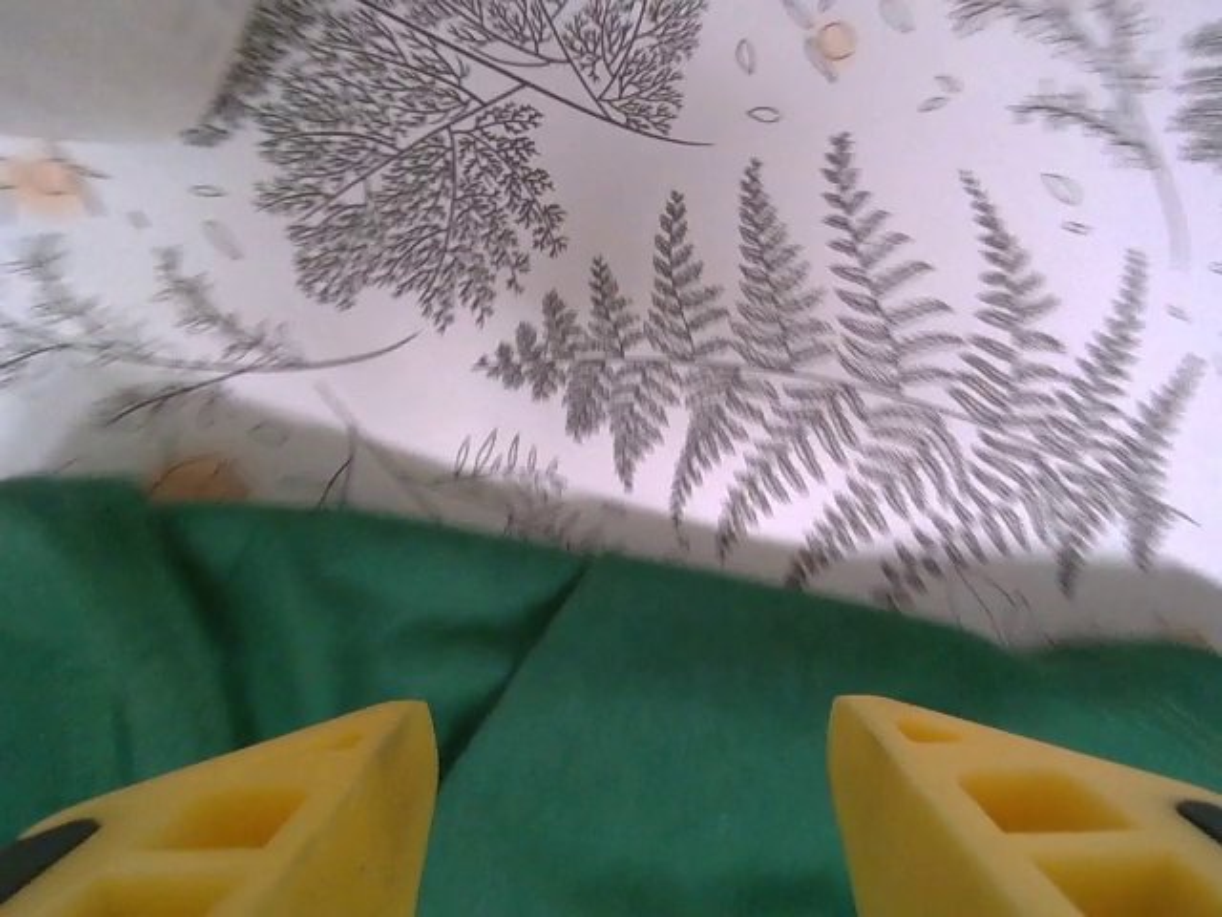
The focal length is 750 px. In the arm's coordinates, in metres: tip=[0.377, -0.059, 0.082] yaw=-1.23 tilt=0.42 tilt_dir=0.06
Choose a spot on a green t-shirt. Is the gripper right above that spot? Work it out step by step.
Green t-shirt: pixel (631, 726)
Where the gripper would land: (597, 626)
Offset right in the image ≈ 0.005 m
Offset up in the image ≈ -0.018 m
Image right, in the arm's axes = (cos(yaw), sin(yaw)) = (cos(-1.23), sin(-1.23)) = (0.334, -0.942)
Image up, in the arm's axes = (-sin(yaw), cos(yaw)) = (0.942, 0.334)
Move = offset right × image right + offset up × image up = 0.005 × (0.334, -0.942) + (-0.018) × (0.942, 0.334) = (-0.015, -0.011) m
Target = tip + move = (0.377, -0.059) + (-0.015, -0.011) = (0.362, -0.070) m
Length of the move = √((-0.015)² + (-0.011)²) = 0.019 m
Lined up (within 0.02 m)? 0.019 < 0.02, so yes
